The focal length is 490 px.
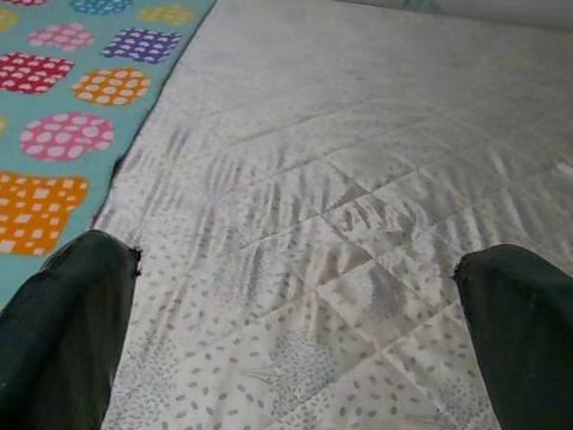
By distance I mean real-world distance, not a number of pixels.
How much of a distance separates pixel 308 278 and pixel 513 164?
0.421 meters

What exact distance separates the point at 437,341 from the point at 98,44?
0.792 m

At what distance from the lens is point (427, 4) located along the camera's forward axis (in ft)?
4.201

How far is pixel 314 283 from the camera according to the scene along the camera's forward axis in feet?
1.775

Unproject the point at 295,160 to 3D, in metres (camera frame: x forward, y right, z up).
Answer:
(0.716, 0.012, 0.078)

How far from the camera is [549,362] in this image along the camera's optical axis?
7.5 cm

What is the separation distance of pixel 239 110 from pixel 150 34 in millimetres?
320

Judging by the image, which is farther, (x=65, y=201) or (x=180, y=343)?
(x=65, y=201)

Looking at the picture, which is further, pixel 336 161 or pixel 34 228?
pixel 336 161

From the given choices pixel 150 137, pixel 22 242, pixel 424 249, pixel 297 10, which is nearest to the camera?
pixel 22 242

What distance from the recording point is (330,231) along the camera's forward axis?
608 mm

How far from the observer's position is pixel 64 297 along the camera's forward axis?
0.068 m

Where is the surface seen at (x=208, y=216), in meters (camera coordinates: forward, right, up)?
(0.602, -0.096, -0.003)

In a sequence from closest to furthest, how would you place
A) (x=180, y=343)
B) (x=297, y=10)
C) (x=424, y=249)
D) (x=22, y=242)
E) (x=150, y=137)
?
(x=180, y=343) < (x=22, y=242) < (x=424, y=249) < (x=150, y=137) < (x=297, y=10)

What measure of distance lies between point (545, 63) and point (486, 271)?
1.182 metres

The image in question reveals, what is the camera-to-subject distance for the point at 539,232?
25.84 inches

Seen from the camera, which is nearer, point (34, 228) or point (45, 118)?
point (34, 228)

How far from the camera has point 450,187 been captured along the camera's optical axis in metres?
0.708

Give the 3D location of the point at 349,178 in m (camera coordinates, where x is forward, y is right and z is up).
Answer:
(0.698, 0.087, 0.050)

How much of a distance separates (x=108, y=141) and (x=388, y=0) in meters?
0.888

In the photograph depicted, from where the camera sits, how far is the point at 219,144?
72.4cm

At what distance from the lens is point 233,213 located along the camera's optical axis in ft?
2.011

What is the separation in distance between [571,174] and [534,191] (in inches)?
3.66
